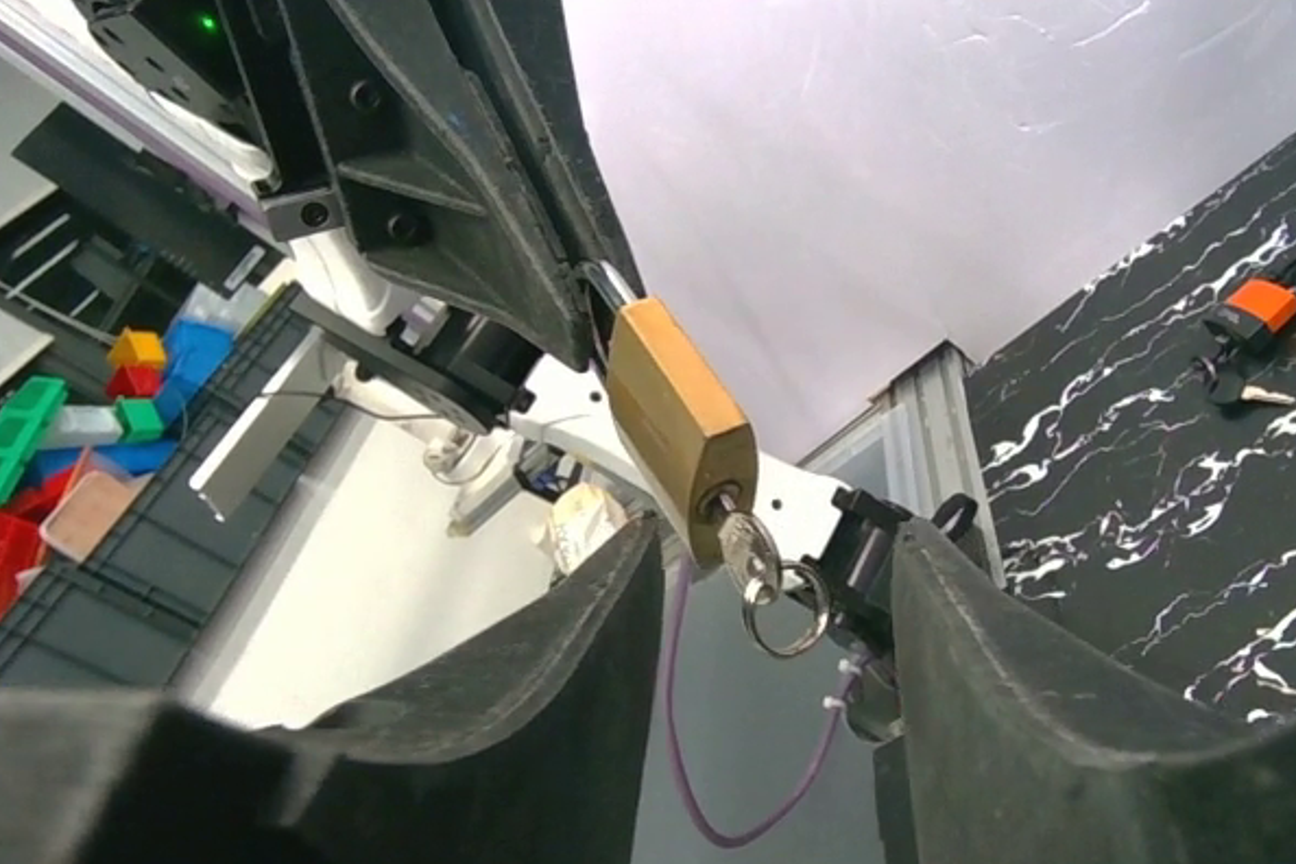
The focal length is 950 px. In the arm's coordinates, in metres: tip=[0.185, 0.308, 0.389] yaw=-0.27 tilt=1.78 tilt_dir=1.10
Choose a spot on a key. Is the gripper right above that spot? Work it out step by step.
Key: at (747, 546)
Going straight down, the gripper lands at: (739, 525)
Error right in the picture ≈ -0.003 m
Error up in the picture ≈ 0.001 m
Picture right, in the arm's axes = (cos(yaw), sin(yaw)) = (cos(-0.27), sin(-0.27)) = (0.964, -0.267)
Picture up, in the arm's axes = (-sin(yaw), cos(yaw)) = (0.267, 0.964)
Move = error right × picture right + error up × picture up = -0.003 × (0.964, -0.267) + 0.001 × (0.267, 0.964) = (-0.003, 0.002) m
Target = tip + move = (0.185, 0.308) + (-0.003, 0.002) = (0.182, 0.310) m
Distance to move = √((-0.003)² + 0.002²) = 0.004 m
Lined up (within 0.02 m)? 0.004 < 0.02, so yes
